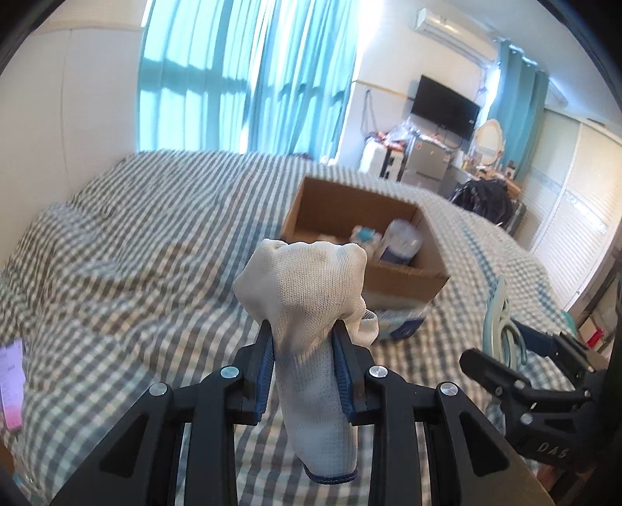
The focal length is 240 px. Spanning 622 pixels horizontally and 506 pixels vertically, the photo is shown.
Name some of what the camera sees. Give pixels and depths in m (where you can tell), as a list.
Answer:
- white knit glove (311, 308): 0.102 m
- blue tissue pack (400, 323): 0.278 m
- white wall (70, 117)

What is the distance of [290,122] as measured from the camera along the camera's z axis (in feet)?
6.723

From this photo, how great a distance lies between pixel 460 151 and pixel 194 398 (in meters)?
2.611

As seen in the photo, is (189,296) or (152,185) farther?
(152,185)

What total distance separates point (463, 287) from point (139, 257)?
0.575 m

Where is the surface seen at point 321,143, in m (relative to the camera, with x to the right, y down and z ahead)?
(0.197, -1.232, 2.176)

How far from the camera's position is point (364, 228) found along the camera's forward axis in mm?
392

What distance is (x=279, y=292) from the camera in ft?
0.335

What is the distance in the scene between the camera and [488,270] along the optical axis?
16.66 inches

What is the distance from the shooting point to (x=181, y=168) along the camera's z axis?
1.826 feet

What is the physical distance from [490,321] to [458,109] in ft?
8.245

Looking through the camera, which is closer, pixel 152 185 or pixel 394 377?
pixel 394 377

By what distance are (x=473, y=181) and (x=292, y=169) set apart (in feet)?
4.198

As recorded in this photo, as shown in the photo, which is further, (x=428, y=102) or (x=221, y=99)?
(x=428, y=102)

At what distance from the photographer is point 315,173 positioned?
0.612 metres

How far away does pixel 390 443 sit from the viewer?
0.045 meters

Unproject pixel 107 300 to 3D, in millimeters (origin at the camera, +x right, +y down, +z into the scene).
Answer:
(-269, 47, 248)

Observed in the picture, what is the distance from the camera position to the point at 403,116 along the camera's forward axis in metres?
1.777
